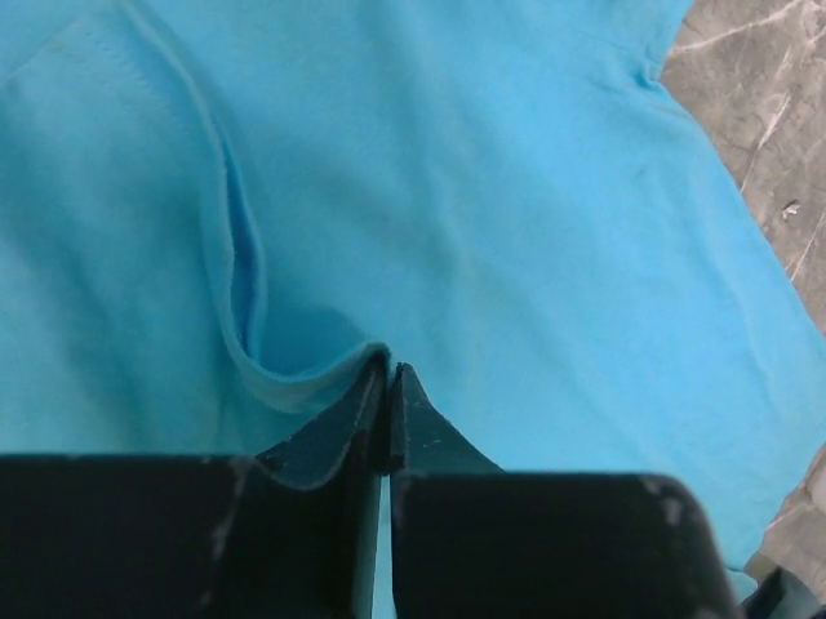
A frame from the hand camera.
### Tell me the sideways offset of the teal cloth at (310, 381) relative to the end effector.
Seen from the wrist camera, the teal cloth at (310, 381) is offset from the fingertips by 0.026 m to the left.

